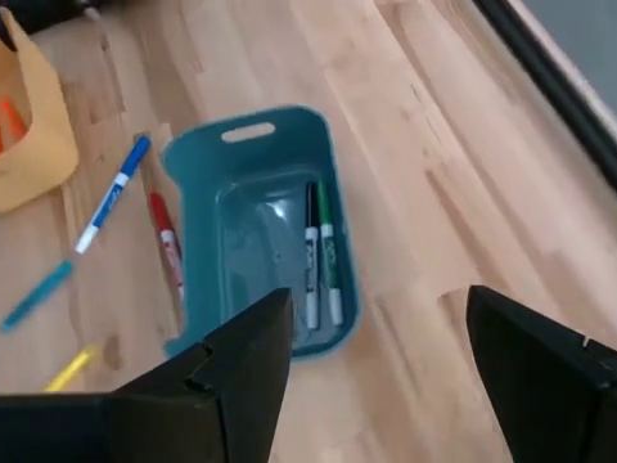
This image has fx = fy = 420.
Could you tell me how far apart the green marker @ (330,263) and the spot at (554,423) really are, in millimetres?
302 mm

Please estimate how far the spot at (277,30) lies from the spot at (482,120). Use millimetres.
260 mm

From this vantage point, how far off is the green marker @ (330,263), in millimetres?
367 mm

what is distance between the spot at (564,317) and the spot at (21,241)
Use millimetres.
532 mm

